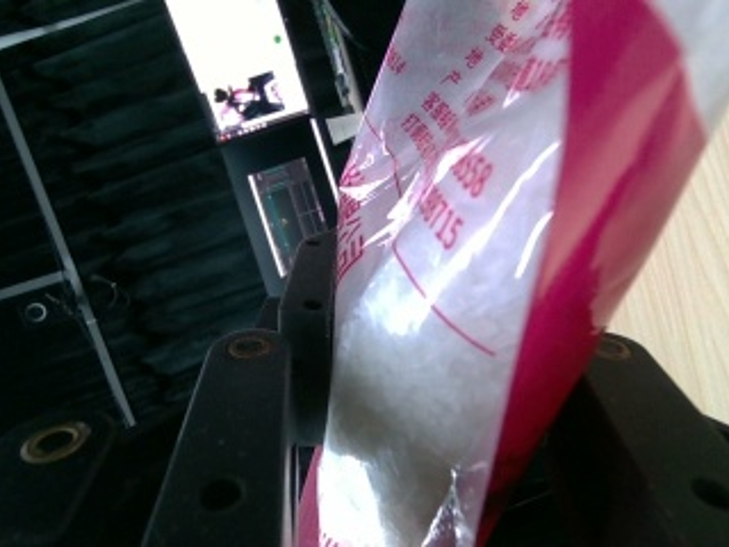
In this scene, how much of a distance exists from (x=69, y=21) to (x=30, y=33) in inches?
8.17

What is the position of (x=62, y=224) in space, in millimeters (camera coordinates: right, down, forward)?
(-1611, -261, 2647)

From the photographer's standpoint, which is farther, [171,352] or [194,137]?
[171,352]

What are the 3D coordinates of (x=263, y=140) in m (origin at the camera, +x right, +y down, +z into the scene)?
(-0.400, -0.527, 1.962)

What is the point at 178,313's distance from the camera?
273.2cm

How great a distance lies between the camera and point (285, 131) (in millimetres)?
1941

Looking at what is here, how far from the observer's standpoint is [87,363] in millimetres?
2801

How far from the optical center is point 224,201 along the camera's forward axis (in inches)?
101.85

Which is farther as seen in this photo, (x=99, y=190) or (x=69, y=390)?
(x=69, y=390)

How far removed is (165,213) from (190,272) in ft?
1.11

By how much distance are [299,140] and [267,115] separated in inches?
6.06

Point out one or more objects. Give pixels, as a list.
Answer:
- red-and-white printed plastic bag [481, 283]

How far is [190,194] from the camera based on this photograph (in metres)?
2.60

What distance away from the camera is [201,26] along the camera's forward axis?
72.86 inches

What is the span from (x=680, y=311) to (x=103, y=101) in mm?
2840

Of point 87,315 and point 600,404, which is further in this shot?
point 87,315

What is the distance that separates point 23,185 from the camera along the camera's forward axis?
261.7 centimetres

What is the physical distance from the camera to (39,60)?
2521 mm
